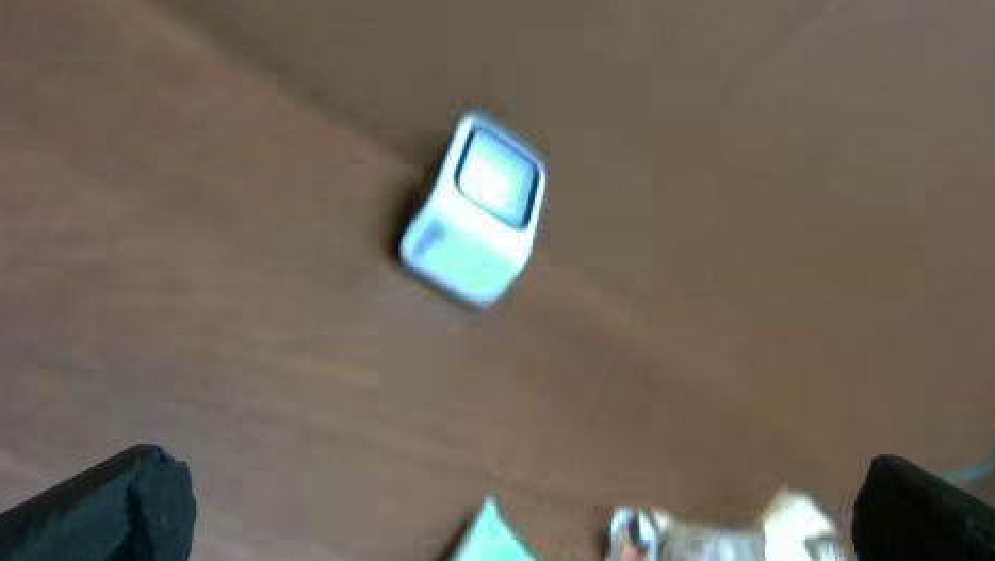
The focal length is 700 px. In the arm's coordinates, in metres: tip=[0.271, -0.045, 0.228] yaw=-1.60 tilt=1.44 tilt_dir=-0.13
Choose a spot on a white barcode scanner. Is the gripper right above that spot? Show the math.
White barcode scanner: pixel (469, 231)
Spot straight below the gripper: below the image
Error right in the image ≈ 0.102 m
Error up in the image ≈ 0.359 m
Image right, in the arm's axes = (cos(yaw), sin(yaw)) = (cos(-1.60), sin(-1.60)) = (-0.029, -1.000)
Image up, in the arm's axes = (-sin(yaw), cos(yaw)) = (1.000, -0.029)
Move = error right × image right + error up × image up = 0.102 × (-0.029, -1.000) + 0.359 × (1.000, -0.029) = (0.356, -0.112) m
New position = tip + move = (0.271, -0.045) + (0.356, -0.112) = (0.627, -0.157) m
Distance to move = √(0.356² + (-0.112)²) = 0.373 m
Lined up (within 0.02 m)? 0.373 ≥ 0.02, so no
